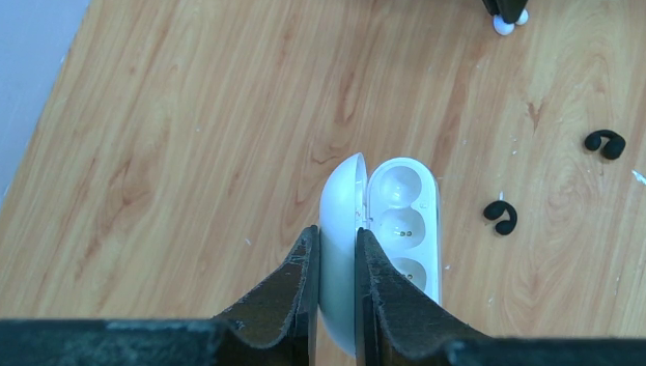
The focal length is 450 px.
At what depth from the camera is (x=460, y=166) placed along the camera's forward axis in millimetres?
366

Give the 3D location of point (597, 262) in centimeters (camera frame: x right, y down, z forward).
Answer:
(20.3, 5.9, 32.0)

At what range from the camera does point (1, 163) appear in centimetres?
49.0

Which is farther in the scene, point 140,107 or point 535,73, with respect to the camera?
point 140,107

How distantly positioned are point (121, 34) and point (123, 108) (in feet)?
0.295

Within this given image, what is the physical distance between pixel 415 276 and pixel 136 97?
421 mm

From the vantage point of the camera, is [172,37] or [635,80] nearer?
[635,80]

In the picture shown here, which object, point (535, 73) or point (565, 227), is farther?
point (535, 73)

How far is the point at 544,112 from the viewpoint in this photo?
35.5cm

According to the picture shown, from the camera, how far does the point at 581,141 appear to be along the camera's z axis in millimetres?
342

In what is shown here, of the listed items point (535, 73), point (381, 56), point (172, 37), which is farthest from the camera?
point (172, 37)

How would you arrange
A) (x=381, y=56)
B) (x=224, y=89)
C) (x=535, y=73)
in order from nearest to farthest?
(x=535, y=73), (x=381, y=56), (x=224, y=89)

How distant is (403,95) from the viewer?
1.293 ft

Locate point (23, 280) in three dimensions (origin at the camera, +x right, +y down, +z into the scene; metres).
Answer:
(-0.307, 0.100, 0.468)

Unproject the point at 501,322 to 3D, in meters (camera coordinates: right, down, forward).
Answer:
(0.135, 0.106, 0.330)

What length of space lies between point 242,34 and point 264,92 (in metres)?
0.072

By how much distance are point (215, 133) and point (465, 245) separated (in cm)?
25.5

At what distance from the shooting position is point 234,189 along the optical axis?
16.58 inches

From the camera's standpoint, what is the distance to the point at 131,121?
474 mm

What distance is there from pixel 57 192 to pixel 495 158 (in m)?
0.438

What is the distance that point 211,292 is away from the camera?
15.94 inches

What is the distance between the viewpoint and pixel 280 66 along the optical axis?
17.21 inches

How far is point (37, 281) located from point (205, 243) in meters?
0.192
